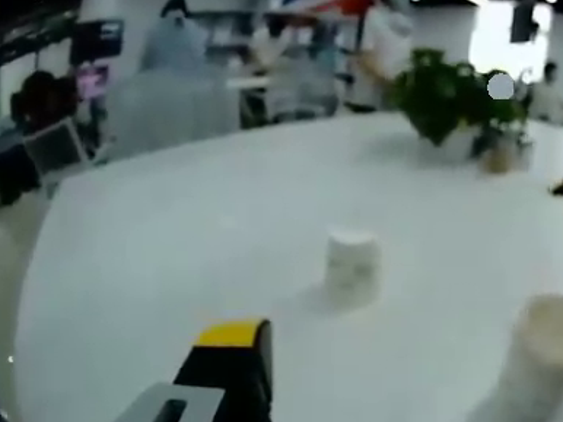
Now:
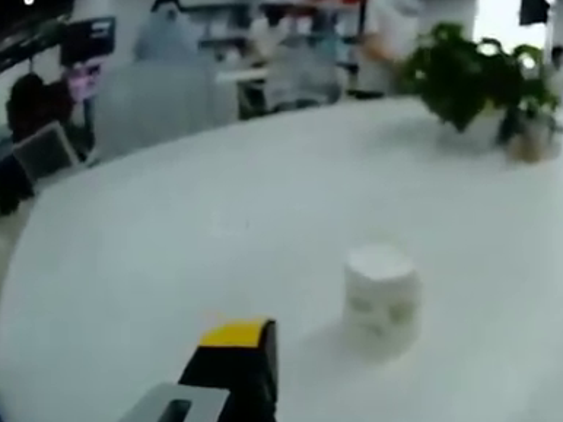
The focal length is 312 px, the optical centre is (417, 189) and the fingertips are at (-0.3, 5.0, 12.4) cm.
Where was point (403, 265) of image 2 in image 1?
[369, 235]
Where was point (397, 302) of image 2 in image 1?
[360, 262]
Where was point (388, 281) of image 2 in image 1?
[356, 245]
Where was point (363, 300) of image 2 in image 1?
[337, 260]
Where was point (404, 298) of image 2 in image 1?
[366, 260]
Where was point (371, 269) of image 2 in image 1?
[344, 238]
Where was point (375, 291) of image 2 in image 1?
[345, 252]
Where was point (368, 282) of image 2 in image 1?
[341, 246]
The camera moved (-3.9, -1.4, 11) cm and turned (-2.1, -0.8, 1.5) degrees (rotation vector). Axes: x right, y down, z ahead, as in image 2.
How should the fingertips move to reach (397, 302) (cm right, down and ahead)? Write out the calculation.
Match in image 1: (360, 262)
Lens distortion: small
With the camera's turn undone = (360, 262) rotated by (2.1, 0.8, -1.5) degrees = (367, 251)
Disparity in y = 251 - 302 = -51 px
Pixels from centre = 251 - 189 = 62 px
Depth = (focal length * move down - pixels from centre * move ahead) / disparity = (312 * (-1.4) - 62 * 11) / (-51) = (-436.8 - 682) / (-51) = -1118.8 / (-51) = 21.9 cm
Right of the camera ≈ -1.5 cm
Down from the camera ≈ 8.4 cm
Offset = (right, down, depth) - fingertips = (-1.5, 8.4, 21.9) - (-0.3, 5.0, 12.4) = (-1.2, 3.4, 9.5) cm
Would closing now pinch that exact spot? no
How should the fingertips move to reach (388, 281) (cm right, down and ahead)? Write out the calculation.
Match in image 1: (356, 245)
Lens distortion: small
With the camera's turn undone = (356, 245) rotated by (2.1, 0.8, -1.5) degrees = (362, 235)
Disparity in y = 235 - 281 = -46 px
Pixels from centre = 235 - 189 = 46 px
Depth = (focal length * move down - pixels from centre * move ahead) / disparity = (312 * (-1.4) - 46 * 11) / (-46) = (-436.8 - 506) / (-46) = -942.8 / (-46) = 20.5 cm
Right of the camera ≈ -2.0 cm
Down from the camera ≈ 6.2 cm
Offset = (right, down, depth) - fingertips = (-2.0, 6.2, 20.5) - (-0.3, 5.0, 12.4) = (-1.7, 1.2, 8.1) cm
Would closing now pinch that exact spot? no
